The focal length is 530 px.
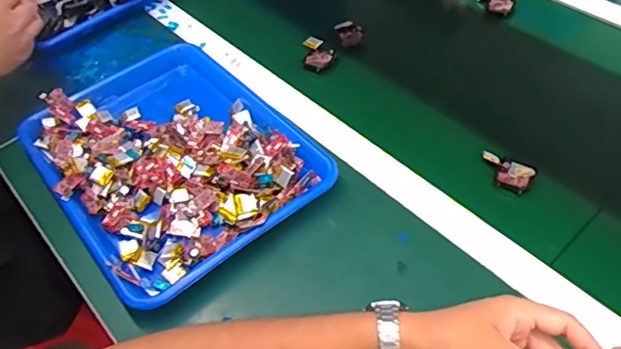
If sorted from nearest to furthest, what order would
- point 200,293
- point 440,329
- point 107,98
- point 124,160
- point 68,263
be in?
1. point 440,329
2. point 200,293
3. point 124,160
4. point 107,98
5. point 68,263

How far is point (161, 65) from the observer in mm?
699

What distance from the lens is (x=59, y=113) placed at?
0.645 metres

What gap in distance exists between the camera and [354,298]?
1.624 feet

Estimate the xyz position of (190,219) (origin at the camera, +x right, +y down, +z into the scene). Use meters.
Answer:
(-0.122, 0.046, 0.540)

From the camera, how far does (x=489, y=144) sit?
59.3cm

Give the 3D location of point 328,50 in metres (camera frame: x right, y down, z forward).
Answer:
(0.024, -0.164, 0.705)

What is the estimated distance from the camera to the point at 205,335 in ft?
1.304

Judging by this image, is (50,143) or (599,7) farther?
(599,7)

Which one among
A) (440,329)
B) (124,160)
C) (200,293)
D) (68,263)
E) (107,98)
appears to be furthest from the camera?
(68,263)

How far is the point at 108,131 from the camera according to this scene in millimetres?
627

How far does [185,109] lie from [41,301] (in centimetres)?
35.5

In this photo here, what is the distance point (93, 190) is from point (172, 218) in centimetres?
9.5

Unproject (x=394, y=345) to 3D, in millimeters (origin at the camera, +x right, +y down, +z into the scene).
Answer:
(63, 128, 399)

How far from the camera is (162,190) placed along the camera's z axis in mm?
563

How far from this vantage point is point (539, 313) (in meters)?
0.394

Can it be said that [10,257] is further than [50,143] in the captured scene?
Yes

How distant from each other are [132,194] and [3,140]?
0.703ft

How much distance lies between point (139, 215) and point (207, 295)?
126mm

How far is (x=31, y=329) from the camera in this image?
29.66 inches

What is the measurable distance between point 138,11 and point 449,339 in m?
0.650

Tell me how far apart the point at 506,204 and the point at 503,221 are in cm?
1.8
